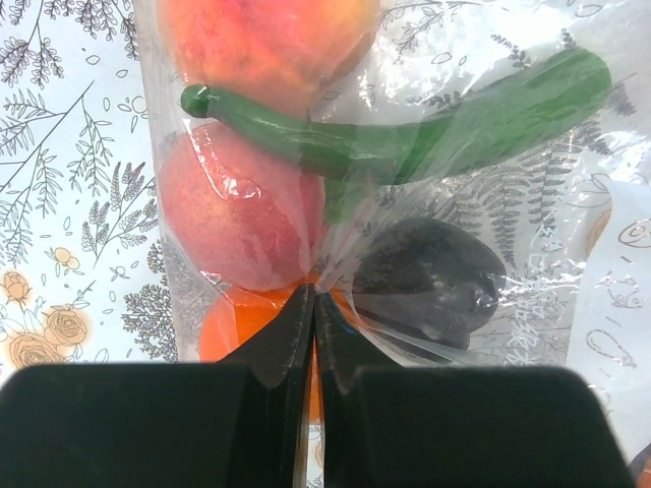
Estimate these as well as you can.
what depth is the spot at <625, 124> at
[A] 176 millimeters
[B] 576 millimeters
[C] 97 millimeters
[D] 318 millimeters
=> A
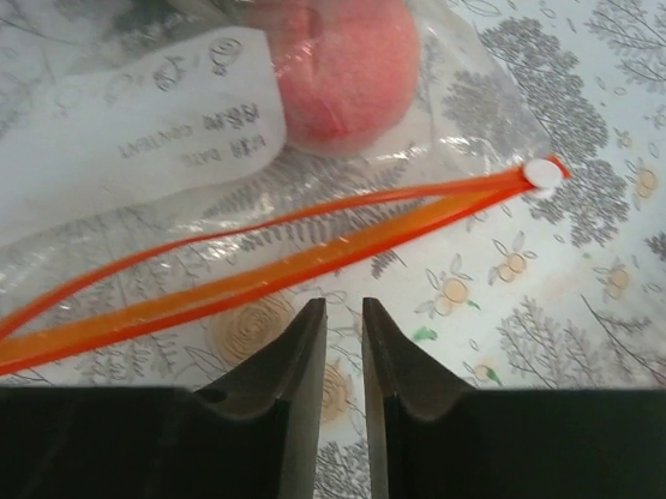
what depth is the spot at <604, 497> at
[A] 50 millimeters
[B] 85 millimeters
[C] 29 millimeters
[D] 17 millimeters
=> C
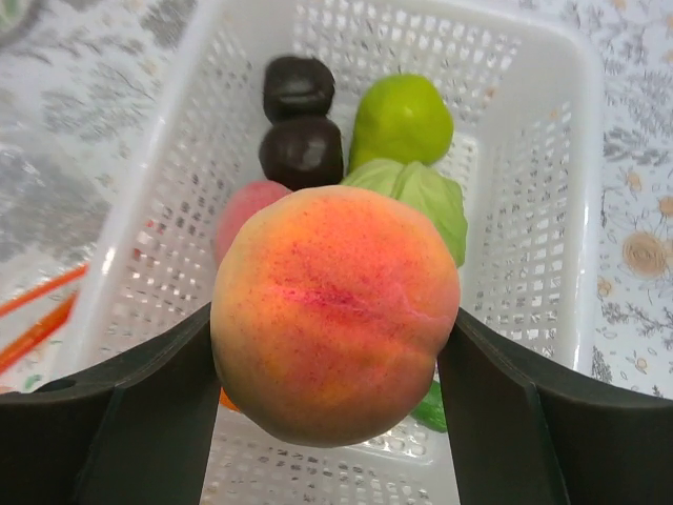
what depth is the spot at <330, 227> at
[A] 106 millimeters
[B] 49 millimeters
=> A
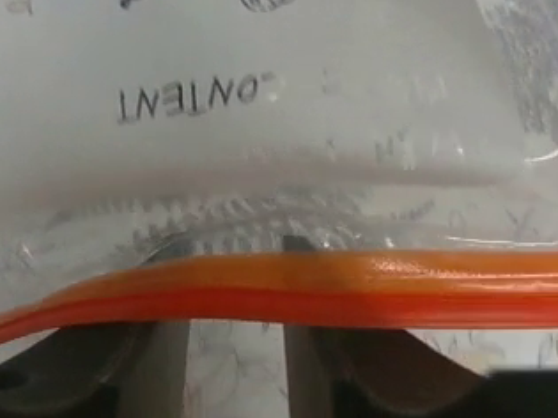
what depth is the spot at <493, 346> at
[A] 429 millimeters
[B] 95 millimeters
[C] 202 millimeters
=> C
